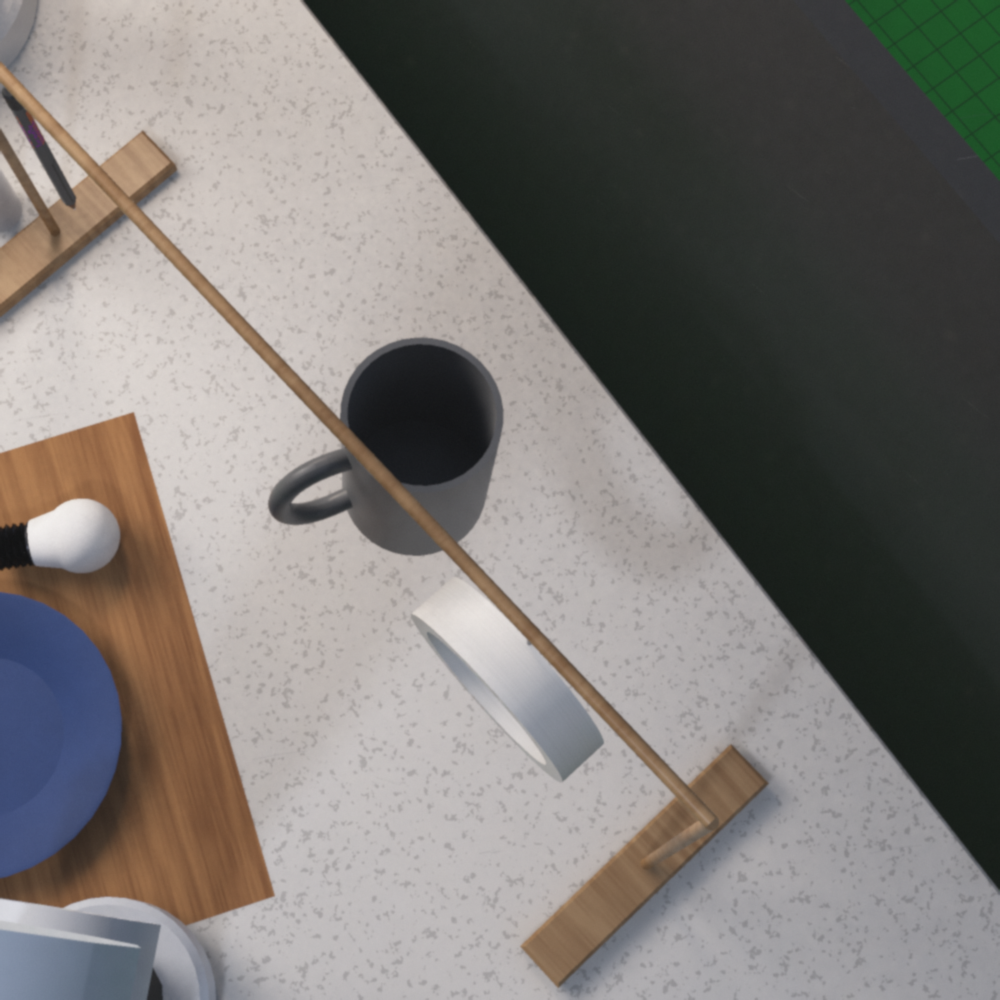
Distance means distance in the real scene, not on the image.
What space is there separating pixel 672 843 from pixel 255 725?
0.30 metres

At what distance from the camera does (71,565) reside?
1.05 meters

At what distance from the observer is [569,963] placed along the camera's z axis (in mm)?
1015

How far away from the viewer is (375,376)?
2.653ft

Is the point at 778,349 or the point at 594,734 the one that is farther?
the point at 778,349

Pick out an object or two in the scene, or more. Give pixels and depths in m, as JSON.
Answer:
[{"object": "bulb", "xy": [63, 538], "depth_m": 1.041}, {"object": "mug", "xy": [416, 437], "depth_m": 0.887}]

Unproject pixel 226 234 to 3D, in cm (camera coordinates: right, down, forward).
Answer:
(-16.3, -15.8, 112.7)

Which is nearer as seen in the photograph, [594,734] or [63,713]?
[594,734]

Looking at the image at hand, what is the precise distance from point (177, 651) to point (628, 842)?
274mm

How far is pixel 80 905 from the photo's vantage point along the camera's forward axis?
100.1cm

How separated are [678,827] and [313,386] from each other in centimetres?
32.9

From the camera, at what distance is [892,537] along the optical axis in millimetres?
1272

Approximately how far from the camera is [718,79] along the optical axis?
104.5 cm

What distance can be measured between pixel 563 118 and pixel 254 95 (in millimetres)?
265

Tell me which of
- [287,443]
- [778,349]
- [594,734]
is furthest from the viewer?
[778,349]

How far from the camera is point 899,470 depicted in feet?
3.87

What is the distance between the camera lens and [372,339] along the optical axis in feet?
3.65

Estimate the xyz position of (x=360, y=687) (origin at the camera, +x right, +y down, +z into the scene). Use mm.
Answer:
(-78, 105, 1063)
